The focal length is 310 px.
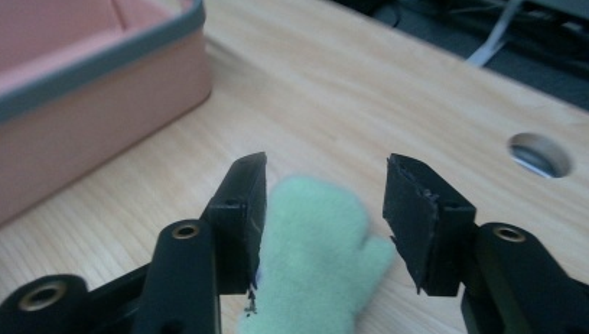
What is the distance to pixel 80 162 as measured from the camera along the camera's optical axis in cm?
23.2

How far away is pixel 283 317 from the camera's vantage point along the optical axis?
0.171 m

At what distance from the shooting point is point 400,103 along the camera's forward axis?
30.1cm

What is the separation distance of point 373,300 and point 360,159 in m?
0.110

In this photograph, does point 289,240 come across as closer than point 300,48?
Yes

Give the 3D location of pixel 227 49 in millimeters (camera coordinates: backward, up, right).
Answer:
(-348, 130, -75)

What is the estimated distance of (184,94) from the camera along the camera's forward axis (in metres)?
0.269

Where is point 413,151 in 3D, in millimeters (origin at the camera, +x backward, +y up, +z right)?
(-266, 14, 101)

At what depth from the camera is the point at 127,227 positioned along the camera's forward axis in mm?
220

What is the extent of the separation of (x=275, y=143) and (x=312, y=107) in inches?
2.22

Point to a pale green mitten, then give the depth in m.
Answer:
[315,259], 0.189 m

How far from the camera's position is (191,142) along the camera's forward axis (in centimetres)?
26.7

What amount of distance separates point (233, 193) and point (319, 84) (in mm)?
258

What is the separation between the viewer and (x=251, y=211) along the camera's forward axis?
0.077 meters

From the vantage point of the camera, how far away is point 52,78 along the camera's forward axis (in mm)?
180

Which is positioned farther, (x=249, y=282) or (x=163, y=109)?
(x=163, y=109)

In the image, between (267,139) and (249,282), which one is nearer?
(249,282)

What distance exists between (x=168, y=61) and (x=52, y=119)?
85 mm
